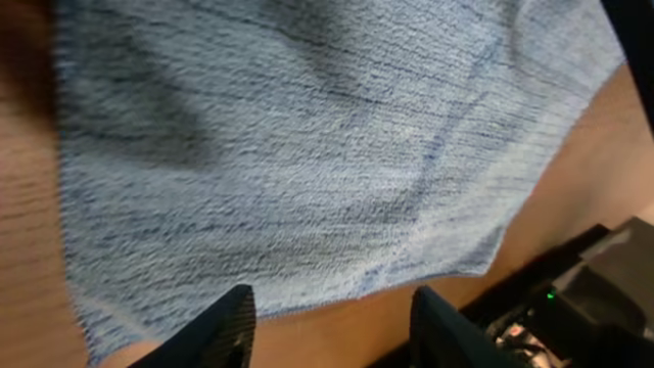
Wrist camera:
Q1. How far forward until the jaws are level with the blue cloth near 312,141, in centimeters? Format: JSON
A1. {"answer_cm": 5.5}

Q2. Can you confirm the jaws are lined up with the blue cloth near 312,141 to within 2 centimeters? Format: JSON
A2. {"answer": false}

